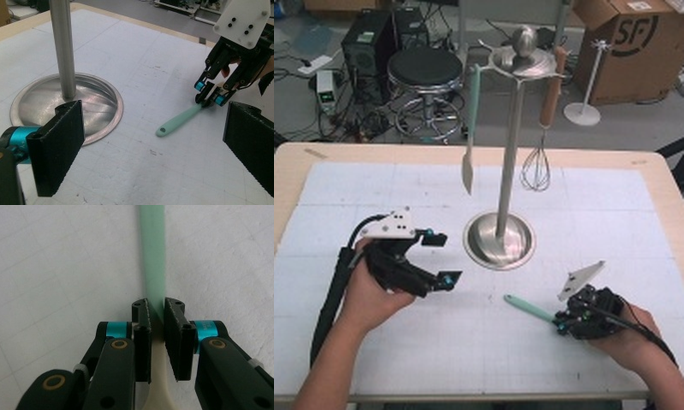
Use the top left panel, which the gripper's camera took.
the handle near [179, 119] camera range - 11 inches.
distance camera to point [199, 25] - 104 inches.
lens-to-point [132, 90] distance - 12 inches.
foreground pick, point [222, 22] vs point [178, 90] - Point [222, 22].
